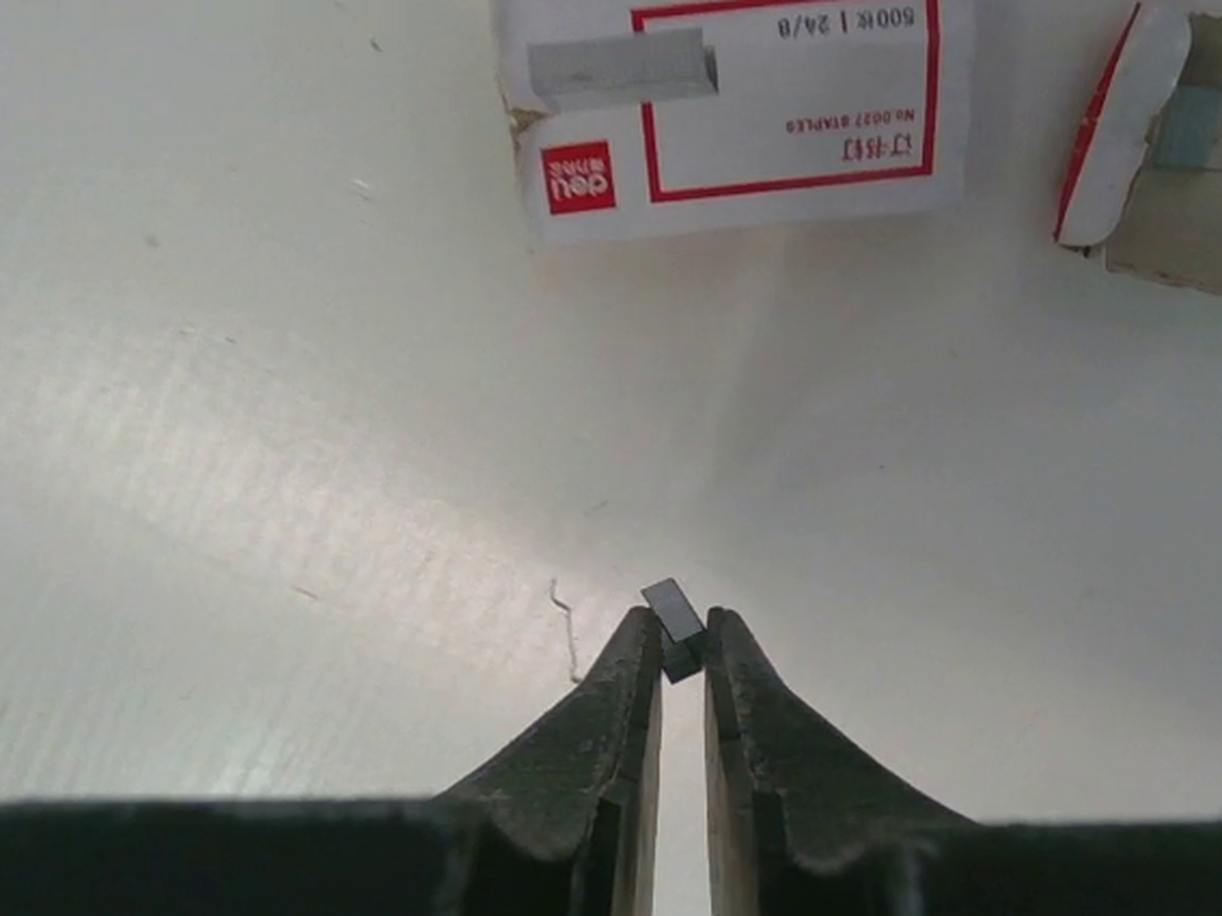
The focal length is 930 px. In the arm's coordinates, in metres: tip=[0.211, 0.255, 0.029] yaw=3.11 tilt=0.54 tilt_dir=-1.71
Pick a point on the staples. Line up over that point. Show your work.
Staples: pixel (736, 110)
Spot straight below the gripper: (673, 564)
Offset right in the picture ~ 0.008 m
Offset up in the picture ~ 0.077 m
Picture right, in the arm's axes = (cos(yaw), sin(yaw)) = (cos(3.11), sin(3.11)) = (-1.000, 0.032)
Picture up, in the arm's axes = (-sin(yaw), cos(yaw)) = (-0.032, -1.000)
Move = offset right * picture right + offset up * picture up = 0.008 * (-1.000, 0.032) + 0.077 * (-0.032, -1.000) = (-0.010, -0.077) m
New position = tip + move = (0.211, 0.255) + (-0.010, -0.077) = (0.201, 0.178) m
Length of the move = sqrt((-0.010)**2 + (-0.077)**2) = 0.078 m
Lined up already (within 0.02 m)? 0.078 >= 0.02, so no
